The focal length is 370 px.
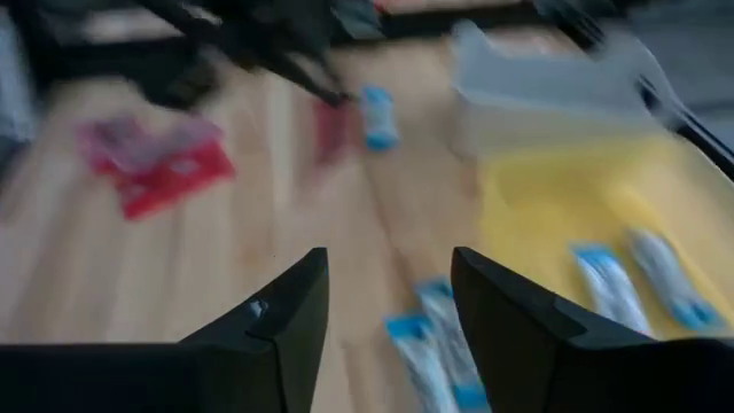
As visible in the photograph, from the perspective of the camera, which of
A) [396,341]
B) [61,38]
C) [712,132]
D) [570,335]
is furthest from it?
[61,38]

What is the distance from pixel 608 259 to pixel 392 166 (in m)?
0.208

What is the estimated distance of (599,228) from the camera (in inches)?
13.26

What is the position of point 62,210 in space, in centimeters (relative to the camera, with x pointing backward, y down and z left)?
(-36.0, 0.6, 29.2)

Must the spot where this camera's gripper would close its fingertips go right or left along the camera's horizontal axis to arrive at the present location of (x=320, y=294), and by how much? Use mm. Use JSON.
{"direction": "left", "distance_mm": 20}

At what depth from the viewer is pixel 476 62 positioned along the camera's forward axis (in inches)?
16.81

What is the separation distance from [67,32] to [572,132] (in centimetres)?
63.8

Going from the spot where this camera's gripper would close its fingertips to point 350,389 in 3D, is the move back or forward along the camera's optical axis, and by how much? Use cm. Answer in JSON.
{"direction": "forward", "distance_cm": 14.9}

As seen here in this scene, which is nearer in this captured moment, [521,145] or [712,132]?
[521,145]

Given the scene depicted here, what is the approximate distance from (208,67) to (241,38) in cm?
4.4

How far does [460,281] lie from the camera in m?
0.101

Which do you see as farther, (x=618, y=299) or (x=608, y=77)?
(x=608, y=77)

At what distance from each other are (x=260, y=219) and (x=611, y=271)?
0.300 m

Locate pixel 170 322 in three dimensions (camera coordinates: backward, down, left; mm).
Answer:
(-288, 91, 150)

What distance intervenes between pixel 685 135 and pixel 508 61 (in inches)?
8.22

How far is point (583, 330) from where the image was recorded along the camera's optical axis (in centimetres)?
6.2

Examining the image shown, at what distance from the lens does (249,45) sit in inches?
9.00

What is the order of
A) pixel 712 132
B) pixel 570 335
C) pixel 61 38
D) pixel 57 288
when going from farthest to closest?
pixel 61 38
pixel 712 132
pixel 57 288
pixel 570 335

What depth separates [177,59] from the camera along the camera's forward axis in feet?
0.775

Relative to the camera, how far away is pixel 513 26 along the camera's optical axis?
561 millimetres

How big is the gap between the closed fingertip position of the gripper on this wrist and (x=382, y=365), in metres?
0.185

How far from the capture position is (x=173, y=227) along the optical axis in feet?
1.132

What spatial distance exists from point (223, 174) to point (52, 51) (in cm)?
31.2

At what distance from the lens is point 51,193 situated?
37.4 cm

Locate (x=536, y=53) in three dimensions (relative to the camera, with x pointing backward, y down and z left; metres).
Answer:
(-0.524, -0.213, -0.243)

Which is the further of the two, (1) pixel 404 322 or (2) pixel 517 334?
(1) pixel 404 322

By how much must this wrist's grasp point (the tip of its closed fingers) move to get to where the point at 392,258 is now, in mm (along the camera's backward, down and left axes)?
(-213, 28, -14)
